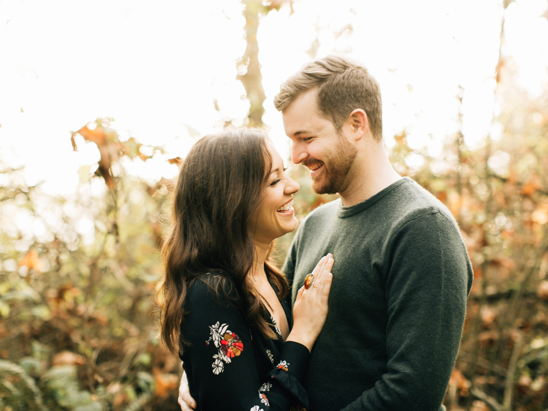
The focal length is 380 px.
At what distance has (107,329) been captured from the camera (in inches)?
198

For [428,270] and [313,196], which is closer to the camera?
[428,270]

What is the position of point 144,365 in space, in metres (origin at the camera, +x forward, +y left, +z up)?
(4.64, 1.60, -1.98)

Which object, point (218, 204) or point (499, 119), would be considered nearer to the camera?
point (218, 204)

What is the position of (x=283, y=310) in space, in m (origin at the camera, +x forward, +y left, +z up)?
(2.04, -0.05, -0.56)

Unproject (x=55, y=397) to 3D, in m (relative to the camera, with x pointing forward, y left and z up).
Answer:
(3.41, 1.97, -1.73)

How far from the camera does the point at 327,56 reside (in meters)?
2.01

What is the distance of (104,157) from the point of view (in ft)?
8.61

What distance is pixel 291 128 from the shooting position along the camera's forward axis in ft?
6.53

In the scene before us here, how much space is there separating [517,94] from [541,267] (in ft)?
10.2

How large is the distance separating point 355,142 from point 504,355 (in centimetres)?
405

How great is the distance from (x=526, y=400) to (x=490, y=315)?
917 mm

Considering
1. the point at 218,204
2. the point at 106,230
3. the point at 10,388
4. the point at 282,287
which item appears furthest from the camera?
the point at 106,230

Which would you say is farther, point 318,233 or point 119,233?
point 119,233

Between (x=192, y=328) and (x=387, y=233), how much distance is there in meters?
0.89

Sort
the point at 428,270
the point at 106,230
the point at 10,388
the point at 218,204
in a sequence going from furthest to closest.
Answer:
the point at 106,230, the point at 10,388, the point at 218,204, the point at 428,270

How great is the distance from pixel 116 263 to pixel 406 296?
14.0 feet

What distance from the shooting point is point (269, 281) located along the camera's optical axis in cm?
217

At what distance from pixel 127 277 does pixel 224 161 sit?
12.8ft

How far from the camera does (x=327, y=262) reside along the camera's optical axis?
1864mm

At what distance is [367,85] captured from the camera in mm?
1971

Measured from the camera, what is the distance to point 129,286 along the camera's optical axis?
5.07 m

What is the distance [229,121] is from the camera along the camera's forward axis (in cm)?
424
